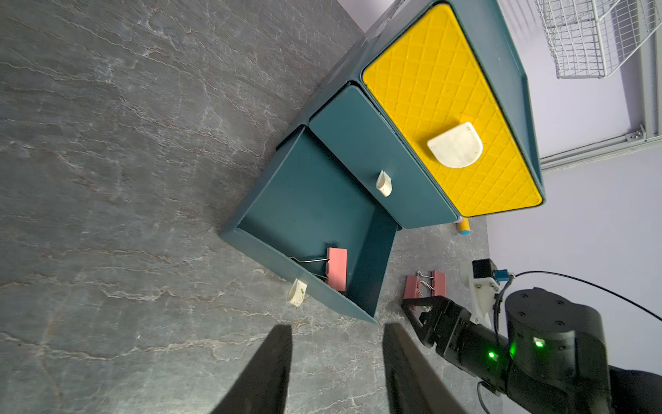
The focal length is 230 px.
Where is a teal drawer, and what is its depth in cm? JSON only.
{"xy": [350, 127], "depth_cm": 21.8}
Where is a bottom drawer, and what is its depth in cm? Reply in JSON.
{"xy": [307, 210], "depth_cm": 30.9}
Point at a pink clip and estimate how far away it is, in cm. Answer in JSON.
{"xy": [336, 255], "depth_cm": 30.9}
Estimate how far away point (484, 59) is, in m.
0.15
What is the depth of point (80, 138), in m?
0.18
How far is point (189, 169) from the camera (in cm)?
23.1
